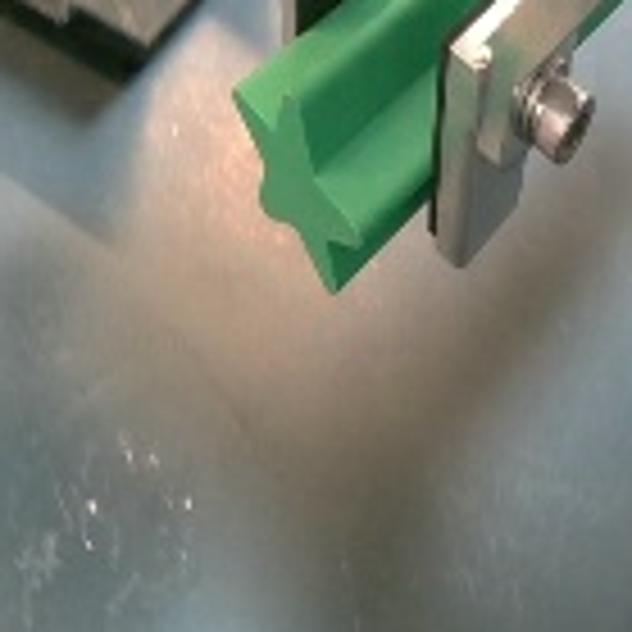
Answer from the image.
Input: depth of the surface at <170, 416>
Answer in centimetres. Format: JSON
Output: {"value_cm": 19.7}
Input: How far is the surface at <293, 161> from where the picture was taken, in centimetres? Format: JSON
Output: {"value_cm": 13.8}
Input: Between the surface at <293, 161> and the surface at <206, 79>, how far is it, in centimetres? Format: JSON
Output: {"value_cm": 12.9}
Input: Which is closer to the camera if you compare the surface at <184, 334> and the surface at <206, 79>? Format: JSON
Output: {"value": "surface at <184, 334>"}
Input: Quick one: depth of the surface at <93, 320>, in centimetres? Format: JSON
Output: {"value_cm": 21.2}
